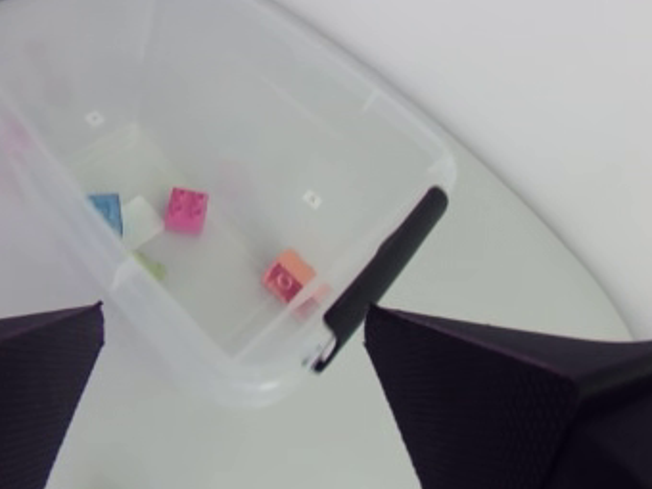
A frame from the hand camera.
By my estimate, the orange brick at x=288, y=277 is 34.1 cm from the camera.
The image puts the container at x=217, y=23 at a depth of 27.9 cm.
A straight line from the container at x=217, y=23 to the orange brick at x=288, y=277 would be 20.0 cm long.
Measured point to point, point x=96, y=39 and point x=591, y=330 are 64.8 cm apart.
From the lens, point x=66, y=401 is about 7.6 cm away.
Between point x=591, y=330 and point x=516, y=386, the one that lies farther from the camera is point x=591, y=330.
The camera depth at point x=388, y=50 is 57.6 cm.
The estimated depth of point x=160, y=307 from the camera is 14.0 cm.
